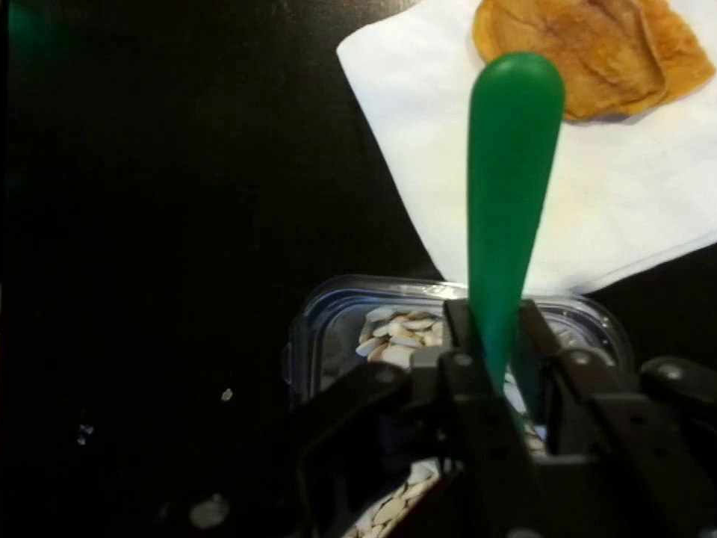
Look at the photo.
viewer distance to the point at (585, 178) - 25.9 cm
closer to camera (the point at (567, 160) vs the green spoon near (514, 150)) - the green spoon near (514, 150)
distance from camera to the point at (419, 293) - 23.3 cm
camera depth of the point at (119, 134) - 34.0 cm
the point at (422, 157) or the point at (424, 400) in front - the point at (424, 400)
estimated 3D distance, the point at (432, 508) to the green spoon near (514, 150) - 7.3 cm
